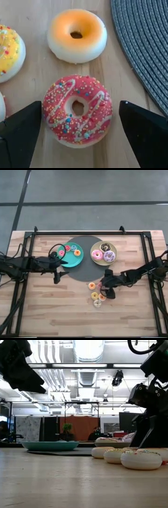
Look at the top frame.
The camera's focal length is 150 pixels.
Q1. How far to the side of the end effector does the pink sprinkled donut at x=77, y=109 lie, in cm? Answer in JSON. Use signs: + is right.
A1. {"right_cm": -0.5}

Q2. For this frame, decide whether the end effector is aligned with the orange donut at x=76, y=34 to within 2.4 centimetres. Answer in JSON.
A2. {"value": false}

